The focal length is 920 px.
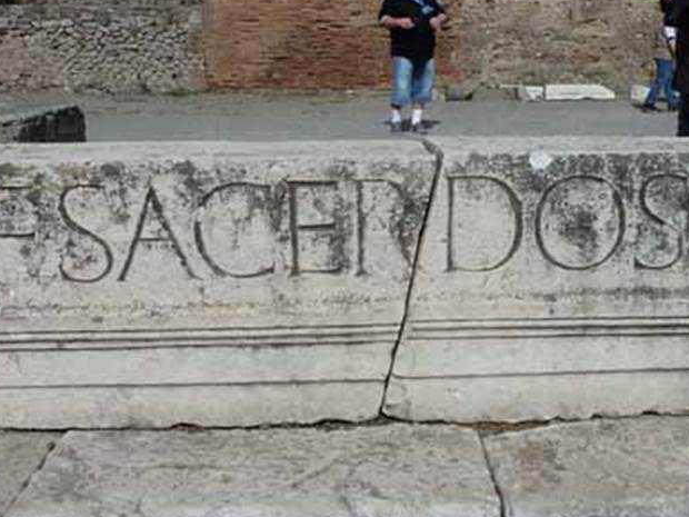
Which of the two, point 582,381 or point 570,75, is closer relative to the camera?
point 582,381

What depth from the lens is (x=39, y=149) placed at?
2.44 m

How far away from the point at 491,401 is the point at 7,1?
1736 centimetres

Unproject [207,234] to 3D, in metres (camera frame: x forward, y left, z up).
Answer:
(2.25, 0.33, 0.06)

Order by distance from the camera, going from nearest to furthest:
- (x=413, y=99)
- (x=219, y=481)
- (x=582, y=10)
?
(x=219, y=481), (x=413, y=99), (x=582, y=10)

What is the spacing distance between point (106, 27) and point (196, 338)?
42.7ft

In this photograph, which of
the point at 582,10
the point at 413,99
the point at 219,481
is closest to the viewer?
the point at 219,481

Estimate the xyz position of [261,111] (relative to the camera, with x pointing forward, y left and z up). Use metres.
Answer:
(11.75, 1.04, 1.85)

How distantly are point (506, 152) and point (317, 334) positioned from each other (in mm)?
648

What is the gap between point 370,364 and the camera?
7.65ft

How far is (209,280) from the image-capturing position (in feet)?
7.45

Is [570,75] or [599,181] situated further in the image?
[570,75]

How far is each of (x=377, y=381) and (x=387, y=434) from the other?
14cm

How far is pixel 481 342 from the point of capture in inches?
90.8

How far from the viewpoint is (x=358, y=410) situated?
238cm

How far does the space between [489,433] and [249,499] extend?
66 centimetres

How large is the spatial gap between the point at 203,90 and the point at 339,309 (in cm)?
1238

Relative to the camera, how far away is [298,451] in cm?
225

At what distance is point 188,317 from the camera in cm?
229

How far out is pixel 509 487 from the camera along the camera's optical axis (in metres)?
2.05

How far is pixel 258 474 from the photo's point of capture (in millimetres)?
2142

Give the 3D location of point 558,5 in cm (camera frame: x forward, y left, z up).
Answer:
(1463, -343, 406)

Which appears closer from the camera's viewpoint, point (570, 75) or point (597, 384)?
point (597, 384)
